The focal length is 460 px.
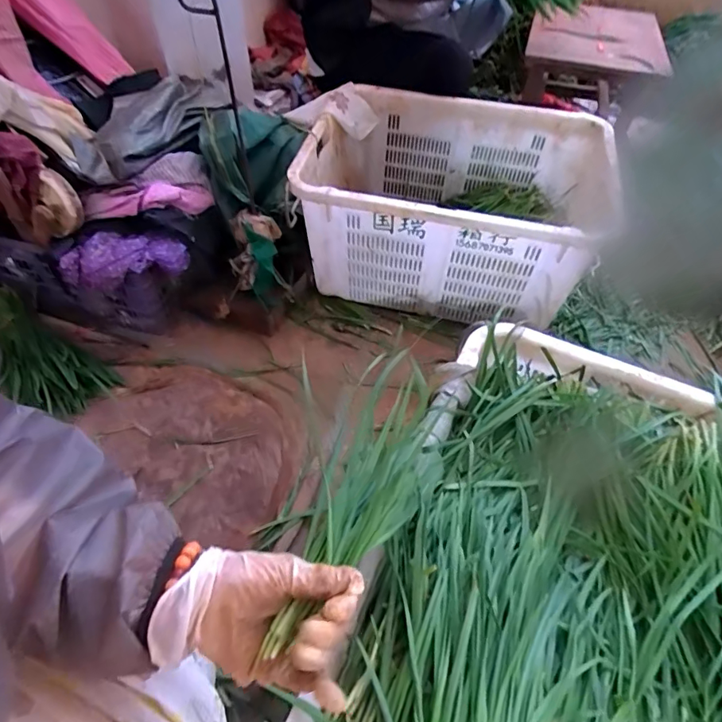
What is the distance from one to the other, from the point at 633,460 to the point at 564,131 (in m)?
0.92

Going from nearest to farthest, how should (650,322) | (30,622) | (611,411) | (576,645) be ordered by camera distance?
1. (30,622)
2. (576,645)
3. (611,411)
4. (650,322)

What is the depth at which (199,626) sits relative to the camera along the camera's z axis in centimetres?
28.5

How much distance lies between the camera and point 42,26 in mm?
872

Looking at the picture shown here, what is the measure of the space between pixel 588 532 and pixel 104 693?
0.51 m

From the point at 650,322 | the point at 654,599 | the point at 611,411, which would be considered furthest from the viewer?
the point at 650,322

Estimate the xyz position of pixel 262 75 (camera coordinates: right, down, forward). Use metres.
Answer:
(-0.373, -1.075, 1.751)

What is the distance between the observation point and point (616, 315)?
118.1 cm

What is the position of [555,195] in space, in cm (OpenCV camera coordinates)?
(53.3, -45.4, 127.3)

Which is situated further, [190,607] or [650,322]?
[650,322]

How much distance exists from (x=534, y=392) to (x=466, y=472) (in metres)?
0.16

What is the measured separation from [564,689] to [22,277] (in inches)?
47.84

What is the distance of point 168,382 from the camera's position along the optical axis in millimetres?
1008

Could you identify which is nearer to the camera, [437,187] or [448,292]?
[448,292]

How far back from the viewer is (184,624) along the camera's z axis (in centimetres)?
28.1

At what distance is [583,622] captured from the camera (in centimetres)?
46.9

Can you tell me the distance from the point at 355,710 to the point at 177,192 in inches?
35.65

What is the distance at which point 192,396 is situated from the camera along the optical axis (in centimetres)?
99.5

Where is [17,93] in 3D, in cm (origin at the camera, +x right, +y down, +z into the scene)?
(-59.4, -46.2, 80.3)

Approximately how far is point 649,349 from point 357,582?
43.91 inches

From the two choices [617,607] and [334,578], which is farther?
[617,607]

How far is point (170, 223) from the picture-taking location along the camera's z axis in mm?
949

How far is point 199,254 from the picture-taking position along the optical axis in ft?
3.33
